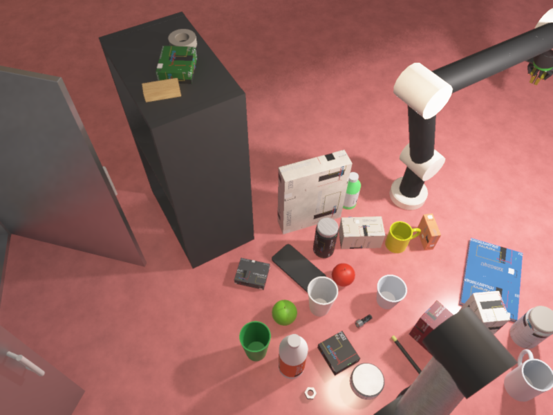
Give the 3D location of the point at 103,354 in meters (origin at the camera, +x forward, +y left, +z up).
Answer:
(1.263, 0.459, -0.389)

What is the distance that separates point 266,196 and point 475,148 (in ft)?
2.51

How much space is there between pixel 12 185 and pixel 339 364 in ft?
3.11

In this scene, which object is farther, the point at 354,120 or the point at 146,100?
the point at 354,120

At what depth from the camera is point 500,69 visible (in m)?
1.17

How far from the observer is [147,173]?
1470 millimetres

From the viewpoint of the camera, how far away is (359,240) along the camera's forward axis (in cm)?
140.9

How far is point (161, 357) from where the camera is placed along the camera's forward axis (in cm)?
125.9

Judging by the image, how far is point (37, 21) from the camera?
6.838 ft

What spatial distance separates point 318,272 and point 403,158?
42.0 centimetres

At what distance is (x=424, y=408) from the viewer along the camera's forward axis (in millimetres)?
643

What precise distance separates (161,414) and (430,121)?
98.1cm

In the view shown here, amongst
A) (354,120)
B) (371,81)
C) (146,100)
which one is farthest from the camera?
(371,81)

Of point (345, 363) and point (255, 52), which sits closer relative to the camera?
point (345, 363)

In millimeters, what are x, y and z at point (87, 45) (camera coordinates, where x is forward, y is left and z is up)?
(1992, 790, 675)

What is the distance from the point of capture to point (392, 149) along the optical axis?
1681 millimetres

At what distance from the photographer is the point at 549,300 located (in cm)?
136.0
